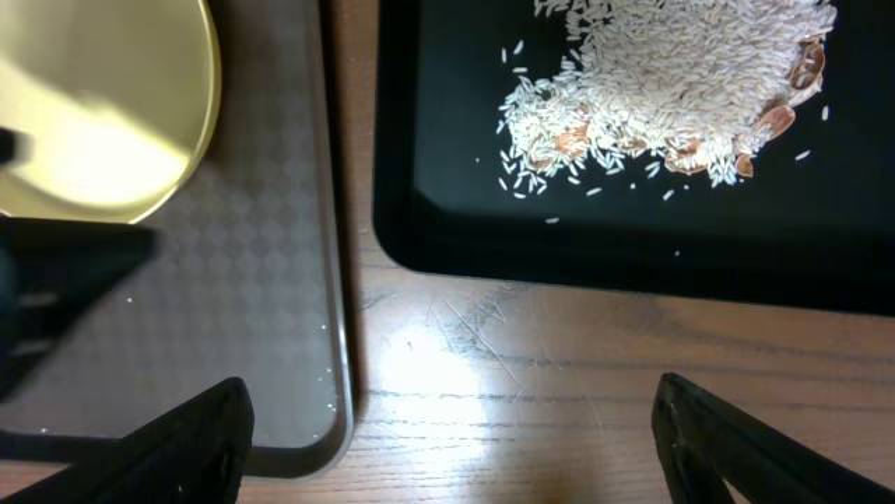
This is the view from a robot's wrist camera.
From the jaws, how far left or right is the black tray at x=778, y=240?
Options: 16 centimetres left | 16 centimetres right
16 centimetres right

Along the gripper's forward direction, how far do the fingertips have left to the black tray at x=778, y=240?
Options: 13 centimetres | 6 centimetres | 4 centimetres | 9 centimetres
13 centimetres

